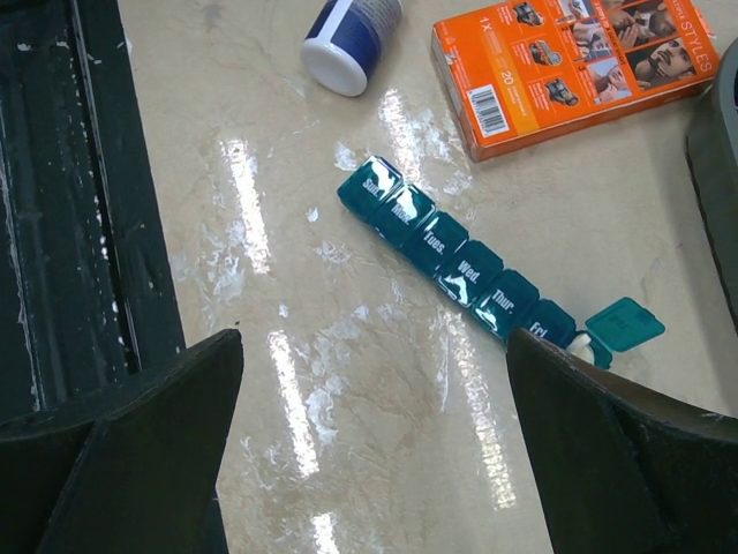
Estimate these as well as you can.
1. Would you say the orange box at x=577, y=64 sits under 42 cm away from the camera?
yes
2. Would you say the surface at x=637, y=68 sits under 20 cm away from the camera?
no
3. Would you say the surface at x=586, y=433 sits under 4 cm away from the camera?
no
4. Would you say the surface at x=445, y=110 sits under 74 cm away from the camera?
yes
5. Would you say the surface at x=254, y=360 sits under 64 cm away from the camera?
yes
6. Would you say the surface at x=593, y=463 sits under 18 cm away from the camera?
yes
